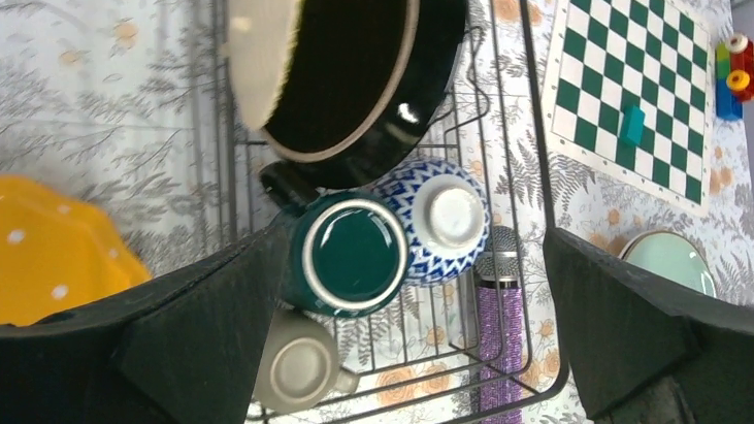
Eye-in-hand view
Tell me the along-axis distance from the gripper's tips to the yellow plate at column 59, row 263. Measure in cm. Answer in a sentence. Only counting the approach direction, the yellow plate at column 59, row 263 is forward of the fingertip plane by 6.3 centimeters.
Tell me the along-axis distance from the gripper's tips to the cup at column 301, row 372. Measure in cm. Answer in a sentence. Only counting the approach direction, the cup at column 301, row 372 is forward of the fingertip plane by 0.7 centimeters.
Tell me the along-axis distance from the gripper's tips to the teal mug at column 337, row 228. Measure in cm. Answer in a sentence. Only counting the approach direction, the teal mug at column 337, row 228 is forward of the fingertip plane by 7.5 centimeters.
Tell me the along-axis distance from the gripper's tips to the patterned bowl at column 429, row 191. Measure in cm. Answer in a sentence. Only counting the approach direction, the patterned bowl at column 429, row 191 is forward of the fingertip plane by 14.1 centimeters.
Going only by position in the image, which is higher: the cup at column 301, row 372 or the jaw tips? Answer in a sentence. In the image, the jaw tips appear higher than the cup at column 301, row 372.
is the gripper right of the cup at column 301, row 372 Yes.
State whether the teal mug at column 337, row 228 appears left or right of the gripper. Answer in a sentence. Measured against the claw, the teal mug at column 337, row 228 lies left.
